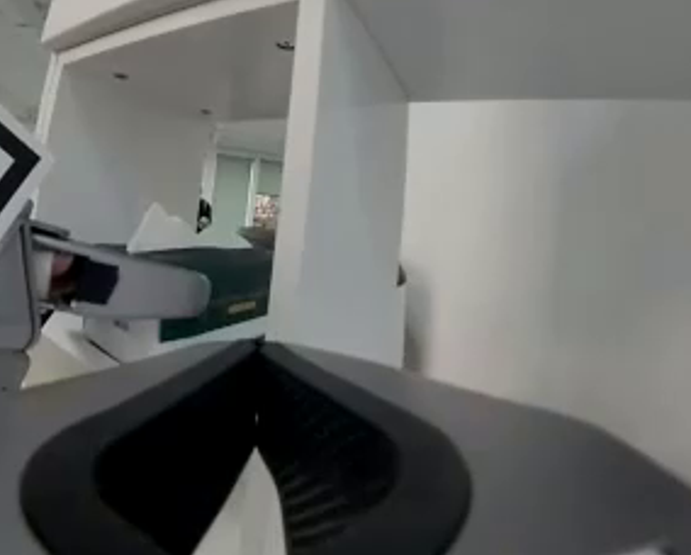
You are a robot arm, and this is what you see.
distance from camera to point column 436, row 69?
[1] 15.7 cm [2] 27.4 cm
2
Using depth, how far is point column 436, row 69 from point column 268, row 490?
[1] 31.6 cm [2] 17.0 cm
1
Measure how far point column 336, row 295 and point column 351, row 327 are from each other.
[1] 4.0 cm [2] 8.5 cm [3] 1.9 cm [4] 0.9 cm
1
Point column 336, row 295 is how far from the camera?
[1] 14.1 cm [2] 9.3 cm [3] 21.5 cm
3
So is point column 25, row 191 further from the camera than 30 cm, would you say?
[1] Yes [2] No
2
